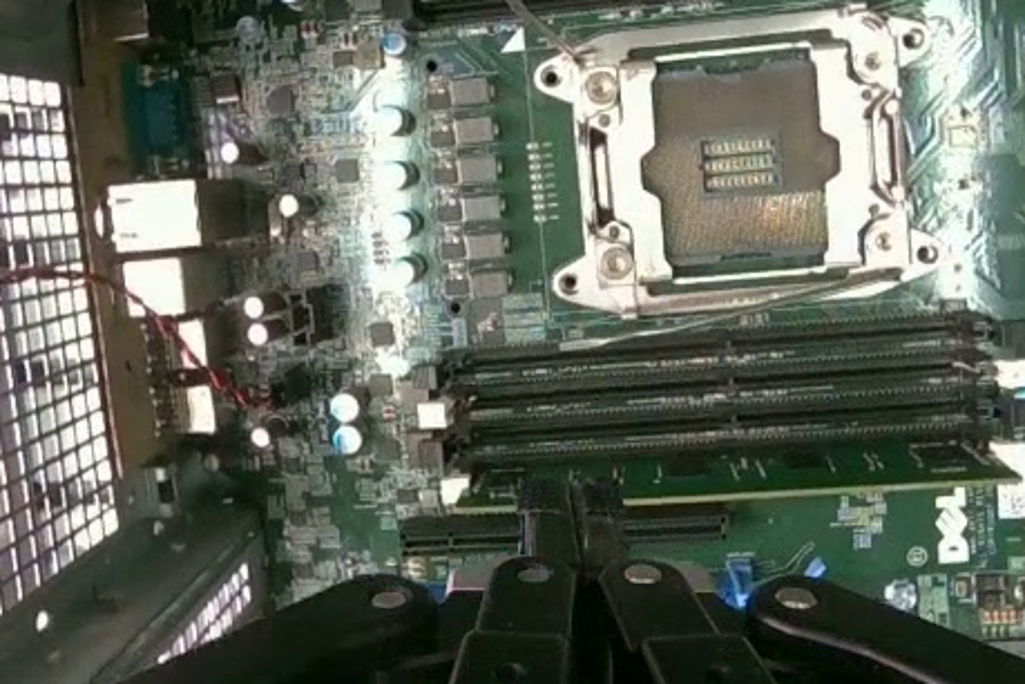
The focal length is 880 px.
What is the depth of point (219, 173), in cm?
24.6
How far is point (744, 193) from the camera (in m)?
0.231
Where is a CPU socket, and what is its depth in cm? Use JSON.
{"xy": [744, 137], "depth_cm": 22.9}
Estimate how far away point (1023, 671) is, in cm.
8.6
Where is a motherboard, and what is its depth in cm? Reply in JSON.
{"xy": [713, 171], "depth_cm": 23.2}
